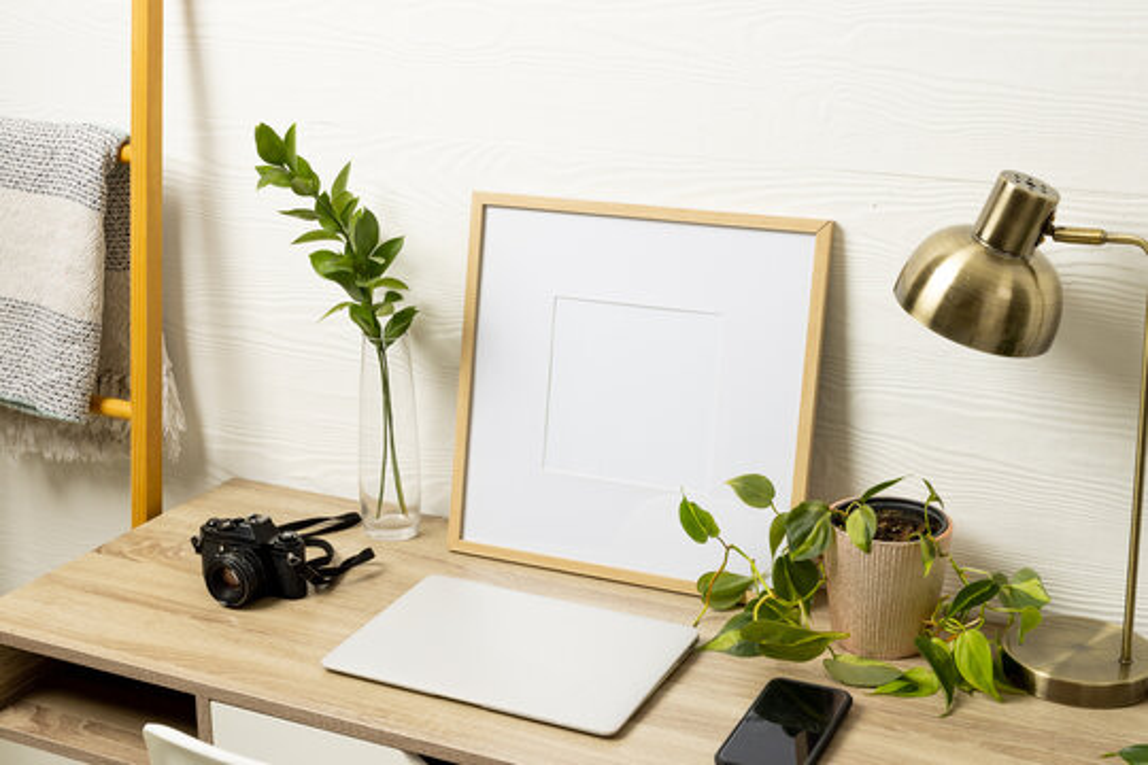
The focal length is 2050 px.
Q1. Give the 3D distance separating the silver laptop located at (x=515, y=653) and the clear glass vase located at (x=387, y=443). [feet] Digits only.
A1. 1.1

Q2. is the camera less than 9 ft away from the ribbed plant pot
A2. Yes

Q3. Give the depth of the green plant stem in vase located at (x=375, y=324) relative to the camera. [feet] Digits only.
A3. 6.8

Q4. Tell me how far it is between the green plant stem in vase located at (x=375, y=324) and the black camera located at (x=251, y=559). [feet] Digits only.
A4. 0.9

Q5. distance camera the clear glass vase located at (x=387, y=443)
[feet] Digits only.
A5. 6.9

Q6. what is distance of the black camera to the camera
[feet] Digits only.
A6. 6.4

